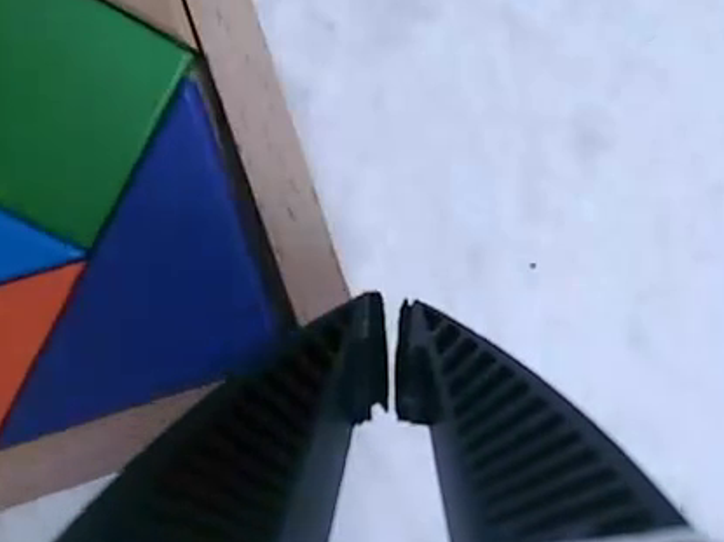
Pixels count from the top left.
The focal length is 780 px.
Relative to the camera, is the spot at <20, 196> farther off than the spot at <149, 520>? Yes.
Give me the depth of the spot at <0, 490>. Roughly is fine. 133mm.
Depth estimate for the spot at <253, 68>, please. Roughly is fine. 125mm.
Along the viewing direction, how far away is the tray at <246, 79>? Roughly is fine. 125mm.
